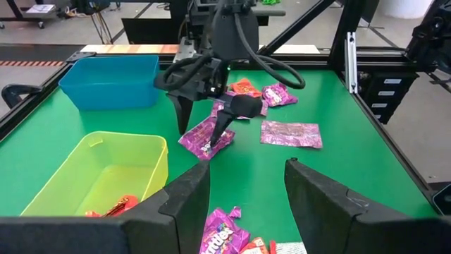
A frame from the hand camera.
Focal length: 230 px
Where's the reddish-pink packet near (194, 140) relative to the claw, left or right?
left
What distance is the magenta packet near (280, 133) from the robot's fingertips, in metres?
about 0.337 m
How far forward is the reddish-pink packet near (194, 140), measured from the fingertips along where the gripper points, in metres?
about 0.287 m
